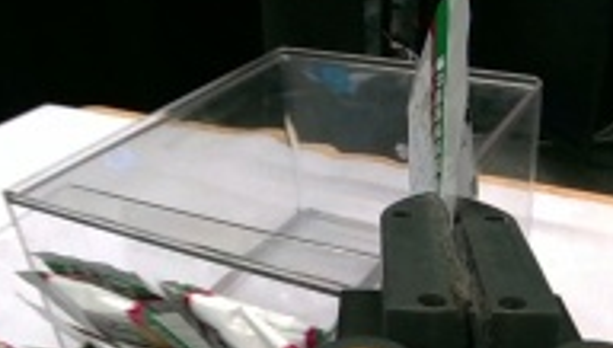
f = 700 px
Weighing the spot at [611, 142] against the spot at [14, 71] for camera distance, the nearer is the spot at [14, 71].
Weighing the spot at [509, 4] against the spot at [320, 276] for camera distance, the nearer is the spot at [320, 276].
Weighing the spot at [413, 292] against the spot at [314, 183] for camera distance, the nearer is the spot at [413, 292].
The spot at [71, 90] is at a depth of one hundred fifty-five centimetres.
